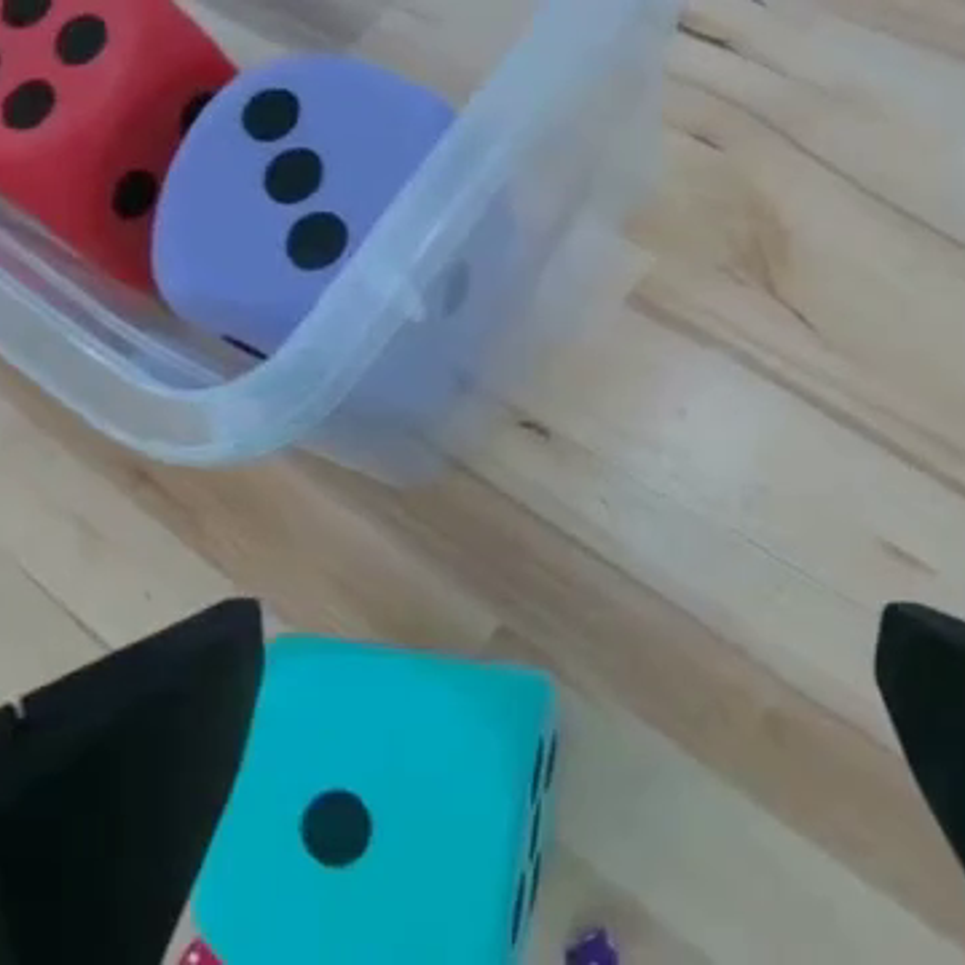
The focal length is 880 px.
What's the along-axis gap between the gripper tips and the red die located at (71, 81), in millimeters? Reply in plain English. Counting only the direction the gripper points, the red die located at (71, 81) is ahead of the jaw tips by 183 millimeters.
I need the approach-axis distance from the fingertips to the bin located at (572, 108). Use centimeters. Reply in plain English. The forward distance from the fingertips along the gripper's pointing direction to the bin located at (572, 108) is 7 centimeters.
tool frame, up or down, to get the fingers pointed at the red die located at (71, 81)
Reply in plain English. In the tool frame, pointing straight at the red die located at (71, 81) requires the gripper to move up.
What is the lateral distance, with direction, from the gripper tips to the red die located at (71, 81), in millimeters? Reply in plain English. Taken left-right from the claw, the red die located at (71, 81) is located 134 millimeters to the left.
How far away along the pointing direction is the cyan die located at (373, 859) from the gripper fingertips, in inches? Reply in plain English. Looking down the gripper's axis, the fingertips are behind the cyan die located at (373, 859) by 2 inches.
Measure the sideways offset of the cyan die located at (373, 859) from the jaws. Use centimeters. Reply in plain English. The side offset from the fingertips to the cyan die located at (373, 859) works out to 4 centimeters to the left.
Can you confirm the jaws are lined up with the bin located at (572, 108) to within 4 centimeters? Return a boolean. false
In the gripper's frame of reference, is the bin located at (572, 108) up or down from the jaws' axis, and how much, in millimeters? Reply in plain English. The up/down offset of the bin located at (572, 108) from the tool axis, in the gripper's frame, is 64 millimeters up.
